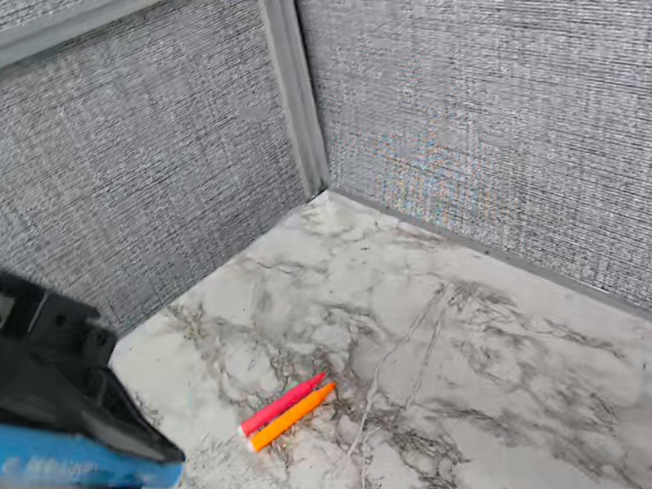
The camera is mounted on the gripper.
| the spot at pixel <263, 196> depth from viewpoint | 1.027 m |
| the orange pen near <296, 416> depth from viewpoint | 0.640 m |
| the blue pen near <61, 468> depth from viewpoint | 0.192 m |
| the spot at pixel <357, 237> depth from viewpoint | 0.899 m |
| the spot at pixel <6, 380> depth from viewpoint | 0.209 m |
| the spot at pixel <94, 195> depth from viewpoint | 0.820 m |
